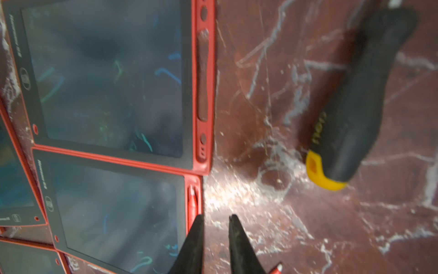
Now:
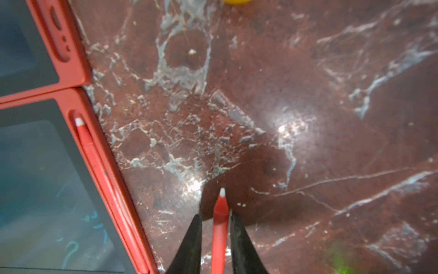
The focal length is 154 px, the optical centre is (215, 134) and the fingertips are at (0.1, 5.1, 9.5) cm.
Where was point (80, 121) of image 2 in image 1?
[193, 192]
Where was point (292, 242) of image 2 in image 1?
out of view
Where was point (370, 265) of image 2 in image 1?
out of view
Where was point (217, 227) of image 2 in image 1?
out of view
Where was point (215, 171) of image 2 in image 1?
[271, 249]
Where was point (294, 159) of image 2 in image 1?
[330, 261]
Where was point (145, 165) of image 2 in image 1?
[223, 228]
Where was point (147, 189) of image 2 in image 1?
[218, 242]
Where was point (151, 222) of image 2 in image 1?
[211, 263]
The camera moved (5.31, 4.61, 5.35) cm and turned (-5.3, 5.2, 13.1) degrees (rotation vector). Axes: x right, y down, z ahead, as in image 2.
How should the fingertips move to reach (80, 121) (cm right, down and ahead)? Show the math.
In image 1: (193, 192)
Lens distortion: small
Corrected for the turn = (193, 192) rotated by (5.3, -5.2, -13.1) degrees = (192, 182)
Parallax in x = 192 − 80 = 112 px
Pixels from centre = 192 − 215 = -23 px
Depth = (focal length × move right − pixels from centre × move ahead) ÷ parallax = (154 × 5.31 − (-23) × 5.35) ÷ 112 = (817.74 − (-123.05)) ÷ 112 = 940.79 ÷ 112 = 8.4 cm
Right of the camera = (x − centre x) × depth ÷ focal length = (80 − 215) × 8.4 ÷ 154 = -7.4 cm
Down from the camera = (y − centre y) × depth ÷ focal length = (121 − 134) × 8.4 ÷ 154 = -0.7 cm
From the fingertips = (right, down, depth) − fingertips = (-7.4, -0.7, 8.4) − (0.1, 5.1, 9.5) = (-7.5, -5.8, -1.1) cm
Between the fingers? no
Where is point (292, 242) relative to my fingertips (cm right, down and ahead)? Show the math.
In image 1: out of view, so can't triangulate
Estimated depth ≈ 9.6 cm
Right of the camera ≈ 4.9 cm
Down from the camera ≈ 6.3 cm
From the fingertips = (right, down, depth) − fingertips = (4.9, 6.3, 9.6) − (0.1, 5.1, 9.5) = (4.8, 1.2, 0.1) cm
Between the fingers? maybe
